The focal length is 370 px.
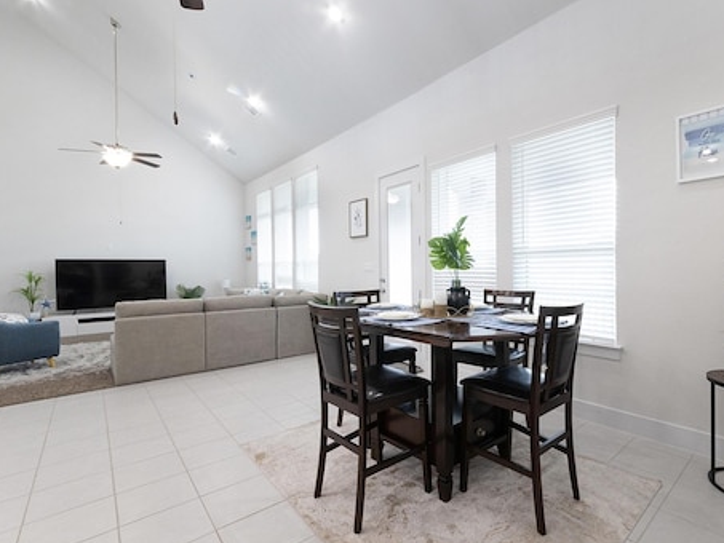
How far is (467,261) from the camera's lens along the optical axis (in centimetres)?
251

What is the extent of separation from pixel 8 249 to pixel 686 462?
9326 mm

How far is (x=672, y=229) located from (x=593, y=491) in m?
1.68

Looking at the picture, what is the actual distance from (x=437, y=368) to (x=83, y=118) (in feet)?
27.5

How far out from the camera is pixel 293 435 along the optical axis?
9.19 feet

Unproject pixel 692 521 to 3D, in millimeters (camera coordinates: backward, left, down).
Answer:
(-1503, -1550, 1168)

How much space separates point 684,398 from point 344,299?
2.63 meters

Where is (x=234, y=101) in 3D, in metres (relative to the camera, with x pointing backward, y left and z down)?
(-6.07, 1.84, -2.59)

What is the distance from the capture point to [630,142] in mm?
2339

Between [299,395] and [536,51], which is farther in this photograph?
[299,395]

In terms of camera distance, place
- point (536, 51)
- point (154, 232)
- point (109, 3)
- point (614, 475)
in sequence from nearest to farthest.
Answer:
point (614, 475), point (536, 51), point (109, 3), point (154, 232)

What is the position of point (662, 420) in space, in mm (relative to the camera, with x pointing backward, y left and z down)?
(-2190, -2019, 999)

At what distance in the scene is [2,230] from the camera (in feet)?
23.2

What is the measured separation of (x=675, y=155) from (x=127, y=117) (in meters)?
8.89

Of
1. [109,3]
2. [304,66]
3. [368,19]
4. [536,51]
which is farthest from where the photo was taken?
[109,3]

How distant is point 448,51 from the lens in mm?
3562

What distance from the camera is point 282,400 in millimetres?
3561

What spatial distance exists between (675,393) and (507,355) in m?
1.11

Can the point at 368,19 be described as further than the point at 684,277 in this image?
Yes

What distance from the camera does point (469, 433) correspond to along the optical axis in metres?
1.94

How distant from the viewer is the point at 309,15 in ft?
12.6

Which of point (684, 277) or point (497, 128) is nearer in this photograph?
point (684, 277)

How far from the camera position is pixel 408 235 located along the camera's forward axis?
4.45 metres
